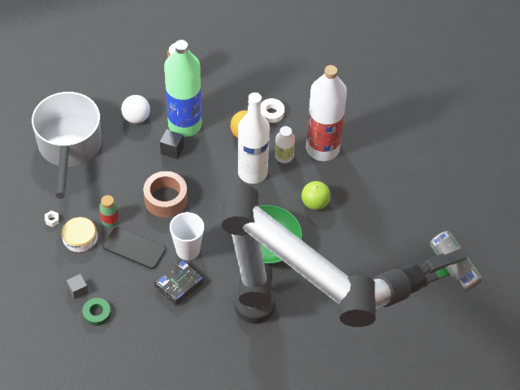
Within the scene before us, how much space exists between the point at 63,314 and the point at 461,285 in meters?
0.933

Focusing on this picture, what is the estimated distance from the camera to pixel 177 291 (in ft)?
9.667

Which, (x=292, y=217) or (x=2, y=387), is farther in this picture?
(x=292, y=217)

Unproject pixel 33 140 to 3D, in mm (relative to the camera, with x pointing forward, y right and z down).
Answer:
(3223, -585, -142)

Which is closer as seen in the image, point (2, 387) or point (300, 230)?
point (2, 387)

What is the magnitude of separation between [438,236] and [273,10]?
1.025m

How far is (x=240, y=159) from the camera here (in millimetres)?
3106

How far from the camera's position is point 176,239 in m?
2.940

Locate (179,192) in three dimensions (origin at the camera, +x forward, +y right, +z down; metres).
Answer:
(3.081, -0.198, -0.005)

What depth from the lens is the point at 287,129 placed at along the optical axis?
10.265 feet

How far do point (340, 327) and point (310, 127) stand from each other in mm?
519

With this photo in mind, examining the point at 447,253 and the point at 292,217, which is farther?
the point at 292,217

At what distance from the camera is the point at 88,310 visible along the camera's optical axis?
292.3 cm

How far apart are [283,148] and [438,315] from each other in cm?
57.6

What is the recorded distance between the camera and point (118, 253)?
302.6cm

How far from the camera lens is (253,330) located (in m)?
2.924

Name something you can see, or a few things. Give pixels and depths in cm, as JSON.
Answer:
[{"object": "cup", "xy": [187, 235], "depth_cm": 303.9}, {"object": "phone", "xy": [134, 248], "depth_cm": 303.5}]

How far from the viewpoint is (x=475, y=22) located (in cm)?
348.4
